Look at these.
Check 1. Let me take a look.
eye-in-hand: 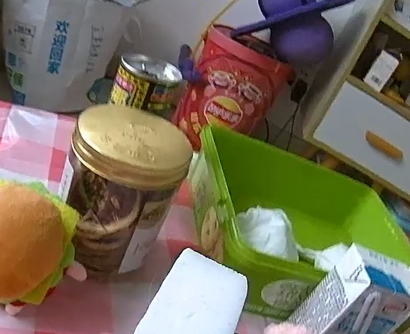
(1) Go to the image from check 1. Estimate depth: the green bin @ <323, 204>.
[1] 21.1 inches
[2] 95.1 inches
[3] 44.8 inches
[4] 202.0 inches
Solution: [1] 21.1 inches
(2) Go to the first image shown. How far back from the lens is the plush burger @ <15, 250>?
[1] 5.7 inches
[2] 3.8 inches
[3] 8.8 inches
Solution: [3] 8.8 inches
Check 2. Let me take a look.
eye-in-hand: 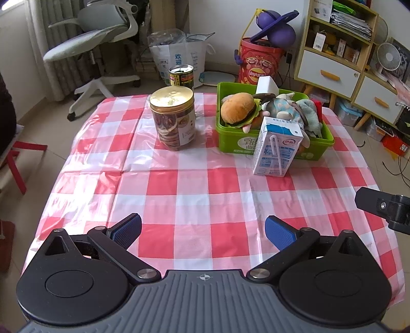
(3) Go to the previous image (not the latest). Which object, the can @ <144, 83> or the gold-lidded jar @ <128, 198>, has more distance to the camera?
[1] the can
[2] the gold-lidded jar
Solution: [1] the can
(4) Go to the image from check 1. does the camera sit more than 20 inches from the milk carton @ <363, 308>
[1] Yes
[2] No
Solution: [2] No
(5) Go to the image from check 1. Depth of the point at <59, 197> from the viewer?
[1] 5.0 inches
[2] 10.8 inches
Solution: [2] 10.8 inches
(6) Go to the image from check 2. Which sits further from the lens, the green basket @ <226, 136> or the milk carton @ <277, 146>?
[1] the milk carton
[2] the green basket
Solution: [2] the green basket
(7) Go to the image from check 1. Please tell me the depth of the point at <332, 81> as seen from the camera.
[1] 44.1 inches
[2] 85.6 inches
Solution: [1] 44.1 inches
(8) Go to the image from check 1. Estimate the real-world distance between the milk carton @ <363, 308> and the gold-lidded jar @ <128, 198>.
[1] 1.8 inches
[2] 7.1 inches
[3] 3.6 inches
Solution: [2] 7.1 inches
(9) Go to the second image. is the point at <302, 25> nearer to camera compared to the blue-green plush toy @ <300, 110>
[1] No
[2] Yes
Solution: [1] No
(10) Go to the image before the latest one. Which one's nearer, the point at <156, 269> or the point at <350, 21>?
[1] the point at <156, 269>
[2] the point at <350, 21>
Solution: [1] the point at <156, 269>
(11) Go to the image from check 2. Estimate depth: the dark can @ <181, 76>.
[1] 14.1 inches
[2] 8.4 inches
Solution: [1] 14.1 inches
